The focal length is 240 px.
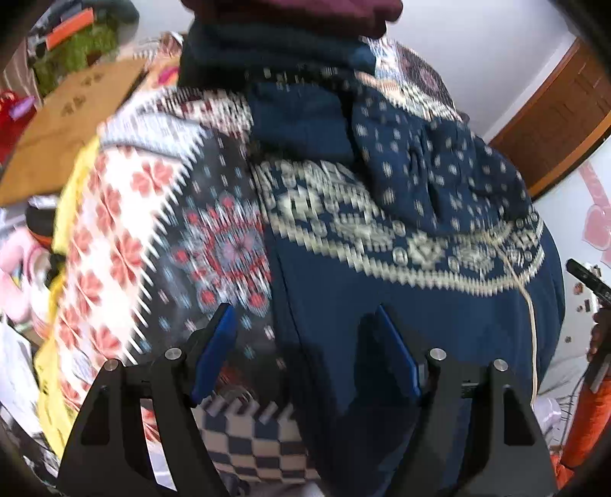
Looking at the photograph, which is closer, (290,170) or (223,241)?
(223,241)

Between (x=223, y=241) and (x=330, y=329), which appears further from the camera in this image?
(x=223, y=241)

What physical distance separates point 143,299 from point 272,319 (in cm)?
9.6

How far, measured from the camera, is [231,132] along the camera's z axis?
0.23 metres

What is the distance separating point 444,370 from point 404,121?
0.945 ft

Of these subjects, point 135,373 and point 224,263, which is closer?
point 135,373

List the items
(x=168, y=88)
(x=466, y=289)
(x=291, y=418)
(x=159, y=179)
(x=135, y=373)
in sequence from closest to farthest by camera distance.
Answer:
1. (x=135, y=373)
2. (x=291, y=418)
3. (x=466, y=289)
4. (x=159, y=179)
5. (x=168, y=88)

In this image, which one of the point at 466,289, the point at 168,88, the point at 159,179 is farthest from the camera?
the point at 168,88

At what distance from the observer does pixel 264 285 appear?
0.17 m

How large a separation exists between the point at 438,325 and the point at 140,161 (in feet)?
0.91

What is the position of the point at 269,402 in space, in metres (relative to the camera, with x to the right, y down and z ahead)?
(-0.023, 0.096, 0.122)

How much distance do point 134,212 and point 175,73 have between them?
1.302 ft

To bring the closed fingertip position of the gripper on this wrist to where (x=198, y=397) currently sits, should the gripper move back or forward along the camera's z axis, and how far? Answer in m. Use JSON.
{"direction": "back", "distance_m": 0.071}

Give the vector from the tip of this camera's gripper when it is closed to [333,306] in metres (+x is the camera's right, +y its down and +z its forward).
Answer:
(0.017, 0.001, 0.011)

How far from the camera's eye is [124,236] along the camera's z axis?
0.475ft

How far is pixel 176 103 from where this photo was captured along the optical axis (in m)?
0.20

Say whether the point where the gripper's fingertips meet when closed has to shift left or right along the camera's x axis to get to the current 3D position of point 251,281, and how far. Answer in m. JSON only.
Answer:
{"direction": "left", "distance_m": 0.040}

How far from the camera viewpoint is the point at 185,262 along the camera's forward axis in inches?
6.18

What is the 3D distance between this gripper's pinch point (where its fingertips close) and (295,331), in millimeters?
18

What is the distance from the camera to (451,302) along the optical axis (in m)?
0.14

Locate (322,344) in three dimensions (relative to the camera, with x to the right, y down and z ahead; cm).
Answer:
(0.9, 5.6, 12.8)

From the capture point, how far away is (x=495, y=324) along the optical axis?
0.418 ft

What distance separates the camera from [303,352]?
0.13m

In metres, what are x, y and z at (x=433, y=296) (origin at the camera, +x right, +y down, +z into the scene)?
(0.089, 0.034, 0.145)

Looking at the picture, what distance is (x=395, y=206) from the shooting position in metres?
0.19

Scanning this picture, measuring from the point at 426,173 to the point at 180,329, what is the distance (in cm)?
26.1

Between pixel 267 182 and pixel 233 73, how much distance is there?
17.8cm
